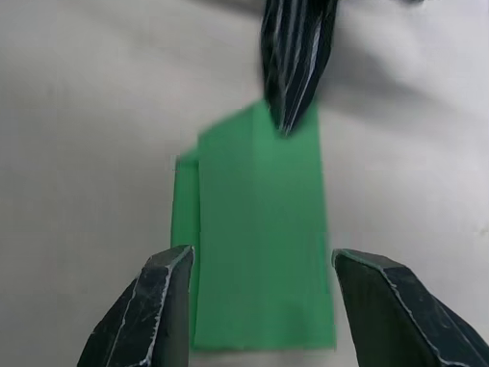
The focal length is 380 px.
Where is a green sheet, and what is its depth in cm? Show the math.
Pixel: (248, 201)
Edges: (239, 112), (258, 349)
Apparent span = √((258 - 239)² + (349 - 112)²) = 238 px
True span ≈ 10.1 cm
Depth = focal length × true span / apparent span = 380 × 10.1 / 238 = 16.1 cm
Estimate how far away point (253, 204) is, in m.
0.158
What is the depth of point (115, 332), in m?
0.064
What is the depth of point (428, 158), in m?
0.220
